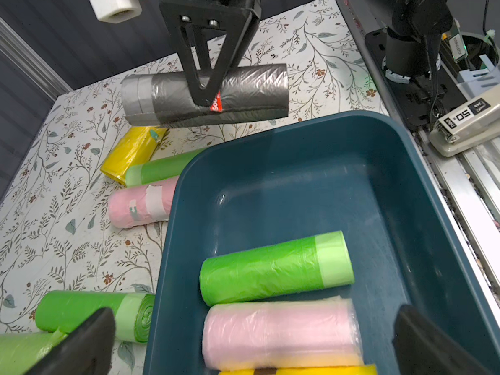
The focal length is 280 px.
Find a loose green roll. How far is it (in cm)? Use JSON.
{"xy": [163, 168], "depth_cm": 39.5}
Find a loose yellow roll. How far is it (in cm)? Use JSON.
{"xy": [133, 151], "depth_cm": 43.5}
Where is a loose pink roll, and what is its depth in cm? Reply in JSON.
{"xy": [137, 206], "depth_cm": 36.3}
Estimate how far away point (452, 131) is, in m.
0.288
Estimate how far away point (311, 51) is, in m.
0.493
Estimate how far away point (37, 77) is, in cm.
70.1
